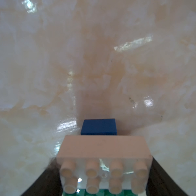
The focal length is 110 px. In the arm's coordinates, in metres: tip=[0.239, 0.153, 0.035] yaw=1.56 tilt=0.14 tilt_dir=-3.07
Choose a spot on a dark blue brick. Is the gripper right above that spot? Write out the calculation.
Dark blue brick: at (99, 126)
Where the gripper would land: (102, 159)
Gap right in the image ≈ -0.003 m
Gap up in the image ≈ 0.021 m
Image right, in the arm's axes = (cos(yaw), sin(yaw)) = (cos(1.56), sin(1.56)) = (0.011, 1.000)
Image up, in the arm's axes = (-sin(yaw), cos(yaw)) = (-1.000, 0.011)
Move = gap right × image right + gap up × image up = -0.003 × (0.011, 1.000) + 0.021 × (-1.000, 0.011) = (-0.021, -0.003) m
Target = tip + move = (0.239, 0.153) + (-0.021, -0.003) = (0.218, 0.150) m
Distance to move = √((-0.021)² + (-0.003)²) = 0.021 m
Lined up (within 0.02 m)? 0.021 ≥ 0.02, so no
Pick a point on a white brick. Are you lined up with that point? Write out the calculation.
White brick: at (105, 155)
Where the gripper would land: (102, 159)
Gap right in the image ≈ 0.002 m
Gap up in the image ≈ 0.023 m
Image right, in the arm's axes = (cos(yaw), sin(yaw)) = (cos(1.56), sin(1.56)) = (0.011, 1.000)
Image up, in the arm's axes = (-sin(yaw), cos(yaw)) = (-1.000, 0.011)
Move = gap right × image right + gap up × image up = 0.002 × (0.011, 1.000) + 0.023 × (-1.000, 0.011) = (-0.023, 0.002) m
Target = tip + move = (0.239, 0.153) + (-0.023, 0.002) = (0.216, 0.155) m
Distance to move = √((-0.023)² + 0.002²) = 0.023 m
Lined up (within 0.02 m)? 0.023 ≥ 0.02, so no
